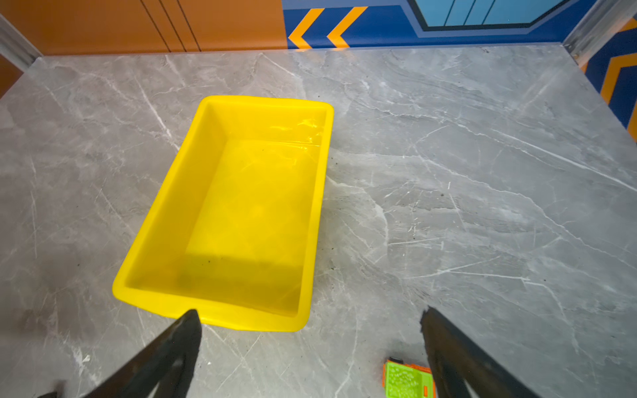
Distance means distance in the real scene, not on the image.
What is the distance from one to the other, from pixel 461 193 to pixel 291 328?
27.4 centimetres

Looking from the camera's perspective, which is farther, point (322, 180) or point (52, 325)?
point (52, 325)

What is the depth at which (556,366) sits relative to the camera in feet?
0.717

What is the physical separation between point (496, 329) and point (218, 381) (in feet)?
0.965

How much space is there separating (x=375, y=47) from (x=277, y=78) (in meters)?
0.212

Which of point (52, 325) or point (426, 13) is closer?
point (52, 325)

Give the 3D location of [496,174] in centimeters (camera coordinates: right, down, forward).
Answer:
(26.0, -2.9, 31.4)

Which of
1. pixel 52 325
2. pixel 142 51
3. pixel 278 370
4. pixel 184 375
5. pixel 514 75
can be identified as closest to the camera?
pixel 184 375

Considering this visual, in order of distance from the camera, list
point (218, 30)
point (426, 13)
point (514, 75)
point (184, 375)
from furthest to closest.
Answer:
point (218, 30) → point (426, 13) → point (514, 75) → point (184, 375)

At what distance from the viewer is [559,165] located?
31.5 cm

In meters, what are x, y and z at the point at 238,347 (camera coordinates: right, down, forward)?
(-0.080, 0.152, 0.240)

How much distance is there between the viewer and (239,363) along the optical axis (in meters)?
0.234

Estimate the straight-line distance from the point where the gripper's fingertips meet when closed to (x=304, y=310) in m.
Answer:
0.096

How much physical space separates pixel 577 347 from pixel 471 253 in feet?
0.381

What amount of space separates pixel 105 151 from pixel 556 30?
0.871m

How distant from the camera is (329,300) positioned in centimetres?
25.5

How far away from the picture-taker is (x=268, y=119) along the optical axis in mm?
311

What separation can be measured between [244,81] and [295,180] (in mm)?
242

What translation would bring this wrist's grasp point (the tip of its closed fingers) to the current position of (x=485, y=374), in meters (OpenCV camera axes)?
(0.047, -0.005, -0.034)

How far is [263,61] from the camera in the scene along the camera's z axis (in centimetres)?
45.5

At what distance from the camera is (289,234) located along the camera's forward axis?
0.287 m

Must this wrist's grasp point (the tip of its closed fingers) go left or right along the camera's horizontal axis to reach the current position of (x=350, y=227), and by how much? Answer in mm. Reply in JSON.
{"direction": "right", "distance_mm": 49}

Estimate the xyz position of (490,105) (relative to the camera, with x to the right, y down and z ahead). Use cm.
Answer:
(29.7, -14.1, 37.1)

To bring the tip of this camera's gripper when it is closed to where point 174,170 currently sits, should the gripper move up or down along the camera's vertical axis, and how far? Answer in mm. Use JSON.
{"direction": "up", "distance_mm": 77}

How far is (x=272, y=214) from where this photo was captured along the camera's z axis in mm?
300

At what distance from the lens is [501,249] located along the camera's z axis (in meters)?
0.269

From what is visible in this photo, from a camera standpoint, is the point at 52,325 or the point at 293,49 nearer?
the point at 52,325
